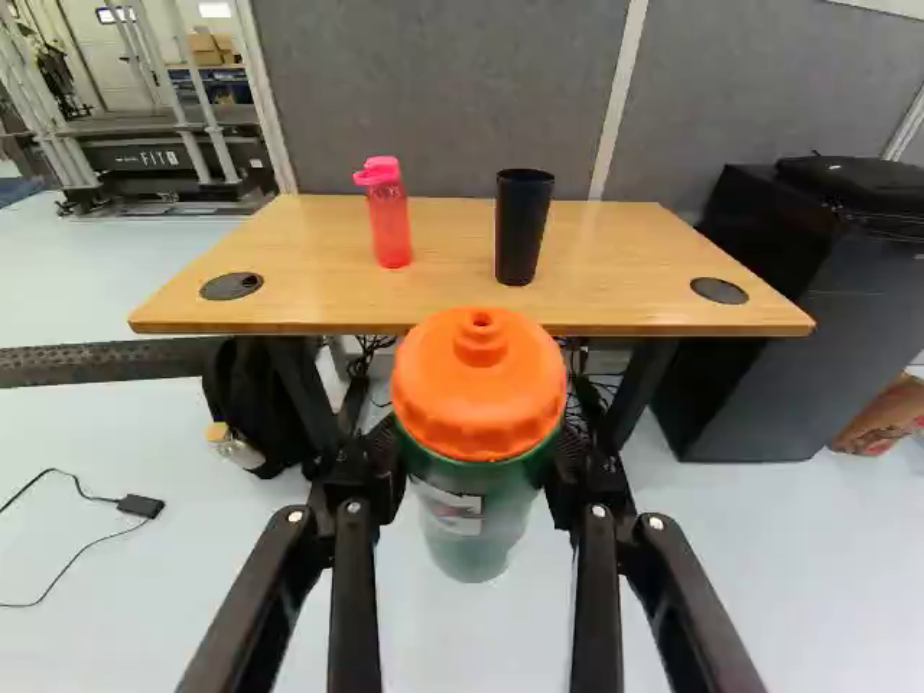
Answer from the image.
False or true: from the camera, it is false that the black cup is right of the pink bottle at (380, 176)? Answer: false
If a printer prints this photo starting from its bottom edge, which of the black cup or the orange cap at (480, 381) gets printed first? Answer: the orange cap
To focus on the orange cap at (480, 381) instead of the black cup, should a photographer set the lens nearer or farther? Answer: nearer
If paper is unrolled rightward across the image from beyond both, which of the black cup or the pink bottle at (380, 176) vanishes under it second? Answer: the black cup
